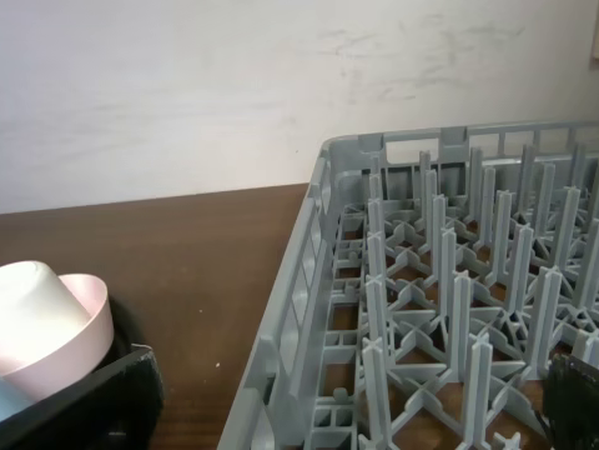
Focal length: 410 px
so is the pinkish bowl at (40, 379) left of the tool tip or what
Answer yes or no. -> Yes
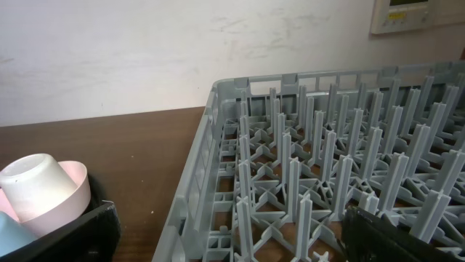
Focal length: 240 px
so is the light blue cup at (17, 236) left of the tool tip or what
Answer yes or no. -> Yes
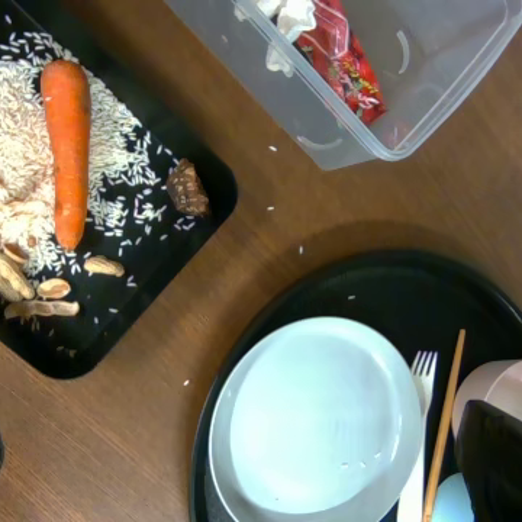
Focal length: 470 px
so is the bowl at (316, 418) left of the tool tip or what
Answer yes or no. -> No
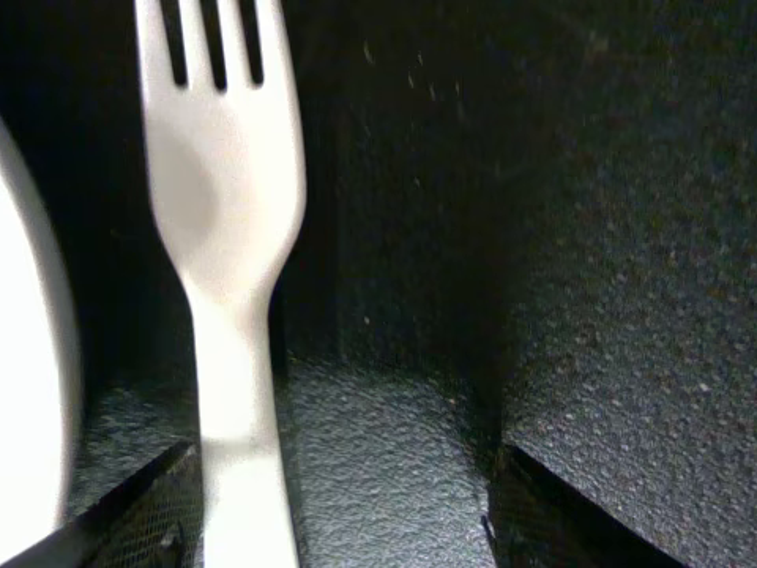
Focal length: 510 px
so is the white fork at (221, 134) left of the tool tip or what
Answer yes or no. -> Yes
